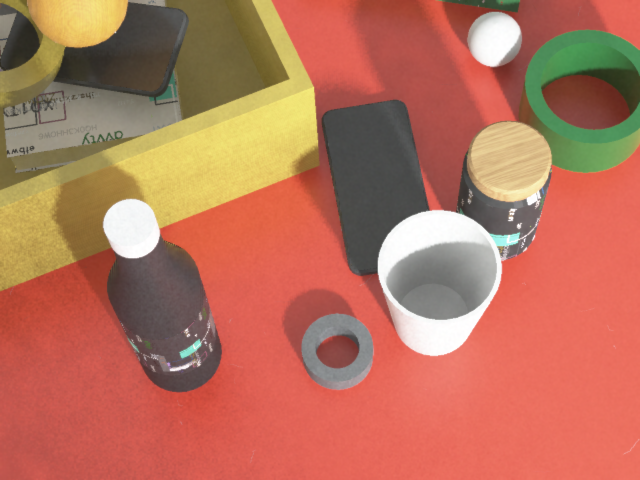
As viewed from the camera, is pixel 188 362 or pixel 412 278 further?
pixel 412 278

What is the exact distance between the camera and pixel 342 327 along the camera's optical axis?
956 mm

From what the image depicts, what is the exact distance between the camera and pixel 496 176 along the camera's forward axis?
0.891 meters

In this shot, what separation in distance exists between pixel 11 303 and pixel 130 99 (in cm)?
18.1

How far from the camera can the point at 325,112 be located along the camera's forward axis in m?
1.041

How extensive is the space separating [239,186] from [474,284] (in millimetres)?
197

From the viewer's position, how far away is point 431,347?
93.8cm

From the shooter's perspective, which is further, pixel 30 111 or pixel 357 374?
pixel 30 111

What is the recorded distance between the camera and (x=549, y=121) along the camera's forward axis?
38.76 inches

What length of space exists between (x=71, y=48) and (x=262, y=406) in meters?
0.314

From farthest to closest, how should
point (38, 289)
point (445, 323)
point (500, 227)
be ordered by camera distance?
point (38, 289) → point (500, 227) → point (445, 323)

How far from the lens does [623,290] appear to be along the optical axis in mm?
979

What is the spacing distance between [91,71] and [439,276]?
0.306 m

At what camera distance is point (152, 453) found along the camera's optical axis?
941 mm

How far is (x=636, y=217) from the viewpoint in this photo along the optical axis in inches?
39.49

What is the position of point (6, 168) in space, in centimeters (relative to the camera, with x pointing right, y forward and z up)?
(-24.6, 103.5, 5.6)

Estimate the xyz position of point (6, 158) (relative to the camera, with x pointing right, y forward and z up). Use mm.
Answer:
(-247, 1038, 64)
